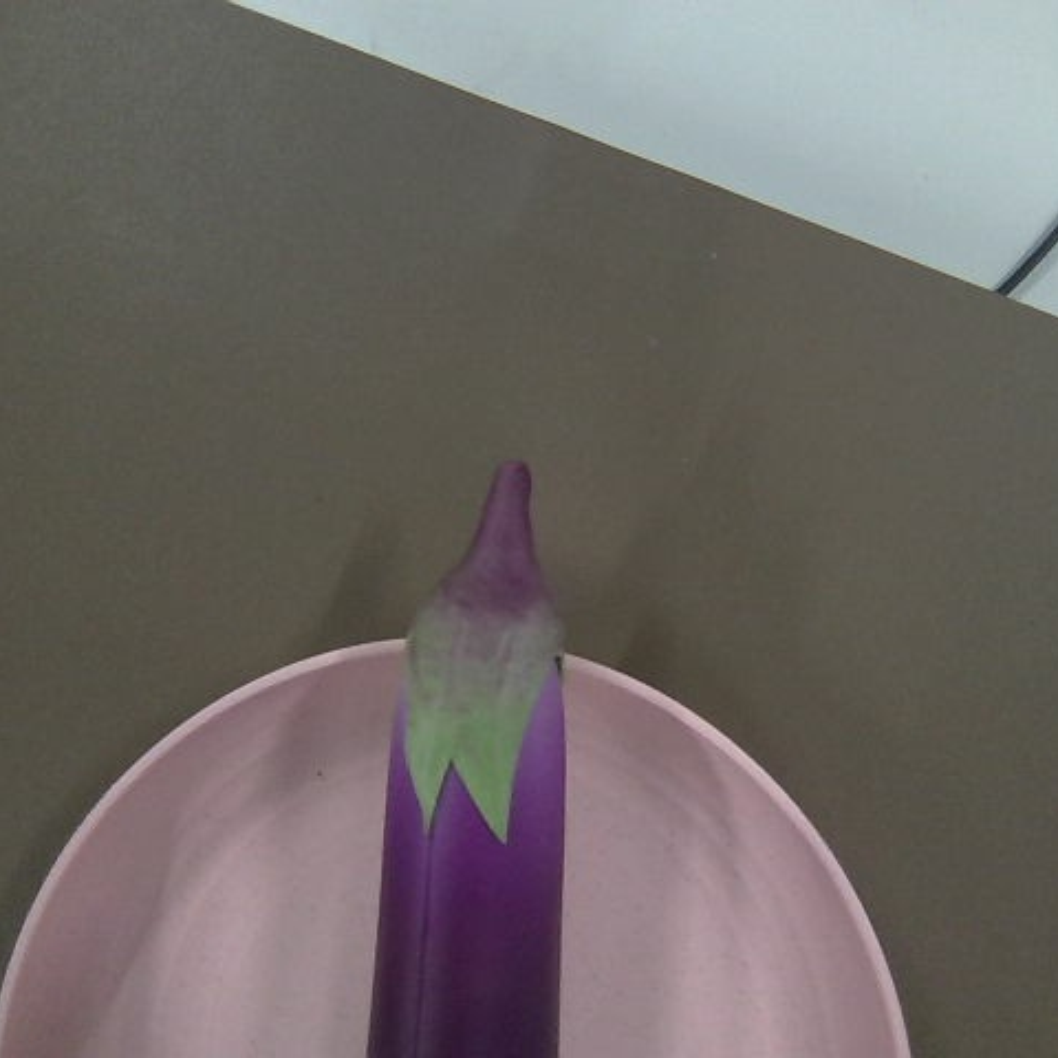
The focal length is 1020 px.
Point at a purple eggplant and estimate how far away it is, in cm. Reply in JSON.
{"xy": [472, 843], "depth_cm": 19.2}
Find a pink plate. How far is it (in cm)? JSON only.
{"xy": [201, 924], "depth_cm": 24.7}
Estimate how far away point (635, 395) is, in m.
0.27
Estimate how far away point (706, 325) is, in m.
0.27
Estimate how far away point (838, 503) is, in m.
0.26
